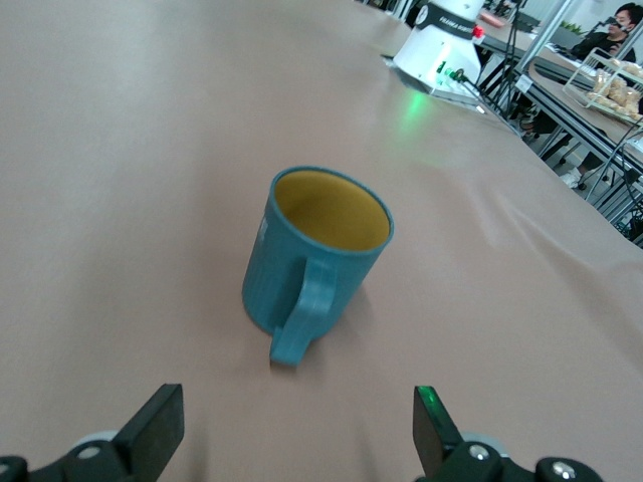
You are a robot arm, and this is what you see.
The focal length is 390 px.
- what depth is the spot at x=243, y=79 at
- The spot at x=243, y=79 sits about 56.3 centimetres away.
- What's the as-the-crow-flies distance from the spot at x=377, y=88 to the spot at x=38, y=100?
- It comes to 56.2 centimetres.
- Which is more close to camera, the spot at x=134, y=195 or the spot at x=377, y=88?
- The spot at x=134, y=195, it seems.
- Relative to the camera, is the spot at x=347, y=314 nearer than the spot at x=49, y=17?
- yep
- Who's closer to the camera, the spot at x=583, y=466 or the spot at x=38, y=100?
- Looks like the spot at x=583, y=466.
